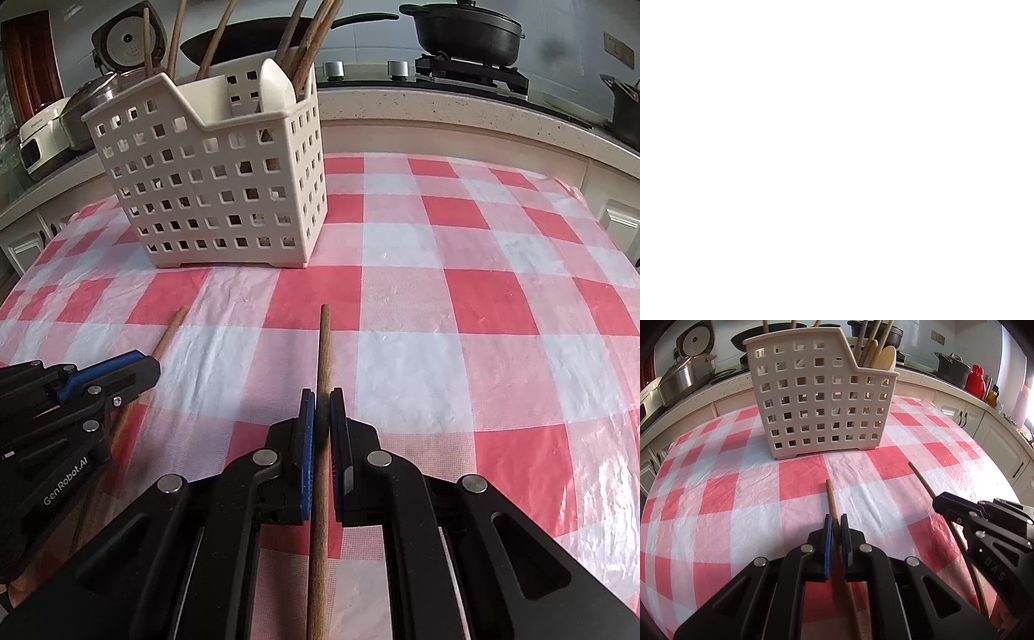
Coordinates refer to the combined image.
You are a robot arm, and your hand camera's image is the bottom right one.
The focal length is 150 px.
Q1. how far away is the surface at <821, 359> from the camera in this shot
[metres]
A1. 0.101

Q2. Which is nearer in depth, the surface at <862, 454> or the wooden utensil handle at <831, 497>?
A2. wooden utensil handle at <831, 497>

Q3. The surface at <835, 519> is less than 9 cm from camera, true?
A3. no

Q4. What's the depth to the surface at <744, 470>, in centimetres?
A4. 17.0

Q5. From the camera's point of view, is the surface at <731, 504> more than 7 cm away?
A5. yes

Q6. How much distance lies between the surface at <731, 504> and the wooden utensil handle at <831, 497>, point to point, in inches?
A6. 4.4

